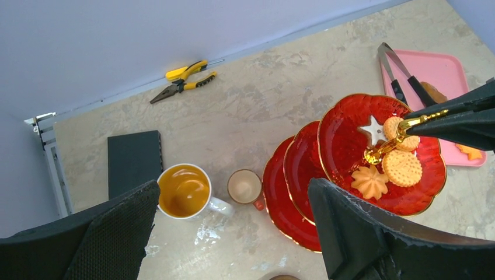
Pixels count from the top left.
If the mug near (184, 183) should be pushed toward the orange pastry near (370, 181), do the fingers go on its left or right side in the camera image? Left
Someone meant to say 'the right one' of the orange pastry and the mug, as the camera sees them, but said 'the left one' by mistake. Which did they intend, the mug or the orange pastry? The orange pastry
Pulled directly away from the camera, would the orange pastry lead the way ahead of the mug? No
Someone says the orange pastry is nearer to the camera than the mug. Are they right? Yes
